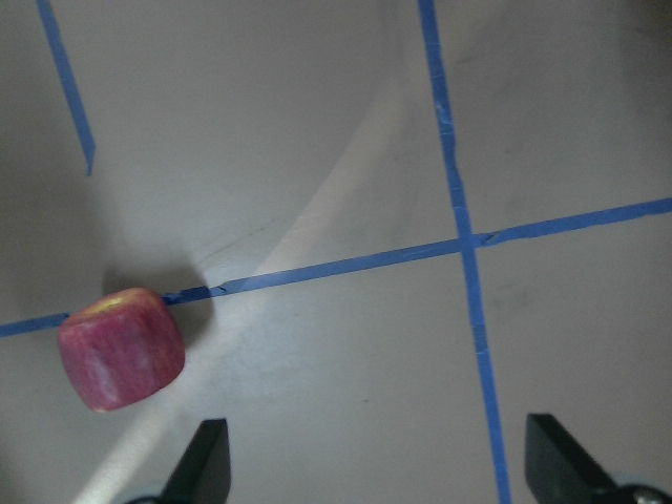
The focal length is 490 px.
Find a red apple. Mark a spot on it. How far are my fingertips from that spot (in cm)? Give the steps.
Where the fingertips would meet: pixel (374, 427), depth ≈ 16.0 cm
Red apple: pixel (122, 347), depth ≈ 30.8 cm
Ahead = object depth - fingertip depth = 30.8 - 16.0 = 14.8 cm
Right of the fingertips ≈ -14.8 cm
Down from the fingertips ≈ 0.2 cm
Total distance = √(ahead² + right² + down²) = √(14.8² + (-14.8)² + 0.2²) = 20.9 cm
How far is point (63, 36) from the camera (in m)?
0.320
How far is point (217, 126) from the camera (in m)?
0.330
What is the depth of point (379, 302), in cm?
35.5
